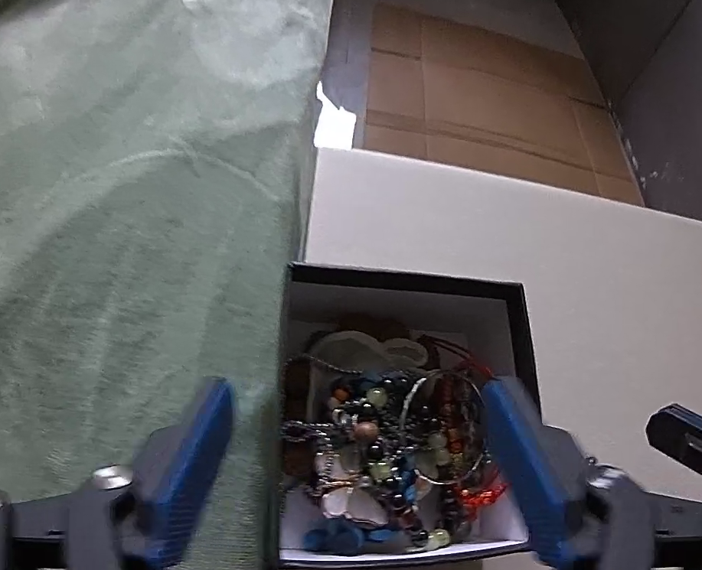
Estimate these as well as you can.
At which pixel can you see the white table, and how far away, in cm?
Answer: <620, 264>, 29 centimeters
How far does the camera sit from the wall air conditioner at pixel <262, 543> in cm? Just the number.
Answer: Not in this picture
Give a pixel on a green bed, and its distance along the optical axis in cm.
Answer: <46, 187>, 24 centimeters
